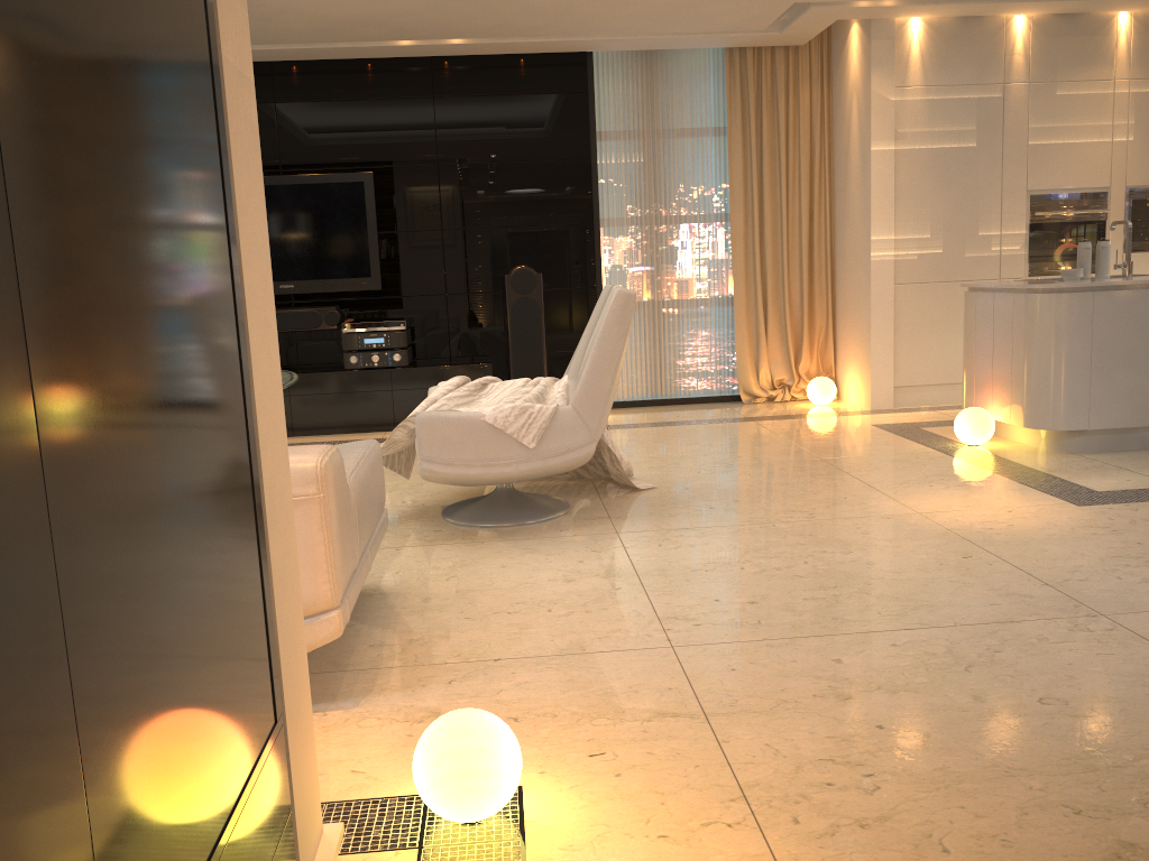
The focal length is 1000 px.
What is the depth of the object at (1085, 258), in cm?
539.1
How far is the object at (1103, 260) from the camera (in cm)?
539.8
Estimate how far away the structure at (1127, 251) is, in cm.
547.5
